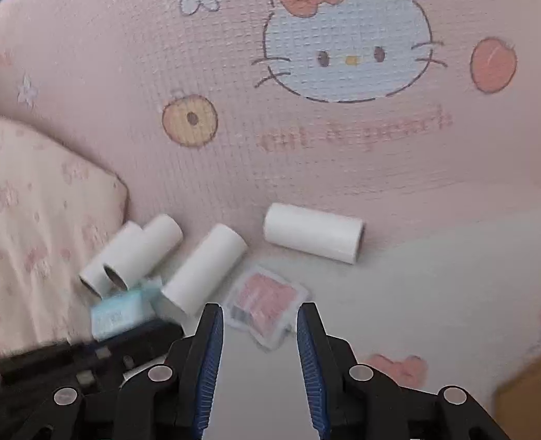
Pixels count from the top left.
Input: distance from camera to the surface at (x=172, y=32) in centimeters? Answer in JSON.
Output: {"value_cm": 29.2}
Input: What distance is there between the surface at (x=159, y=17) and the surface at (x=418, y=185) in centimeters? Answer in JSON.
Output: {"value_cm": 32.9}
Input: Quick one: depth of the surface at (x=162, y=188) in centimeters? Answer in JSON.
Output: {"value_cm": 37.9}
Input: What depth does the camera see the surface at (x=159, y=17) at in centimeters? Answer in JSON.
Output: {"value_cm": 28.2}
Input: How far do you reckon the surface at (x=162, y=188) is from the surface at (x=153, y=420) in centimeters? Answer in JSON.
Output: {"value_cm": 35.1}
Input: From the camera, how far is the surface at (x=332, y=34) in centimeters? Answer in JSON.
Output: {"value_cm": 28.2}
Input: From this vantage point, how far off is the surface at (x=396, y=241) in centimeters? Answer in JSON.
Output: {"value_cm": 26.9}
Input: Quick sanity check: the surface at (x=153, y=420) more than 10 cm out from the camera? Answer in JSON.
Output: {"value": false}
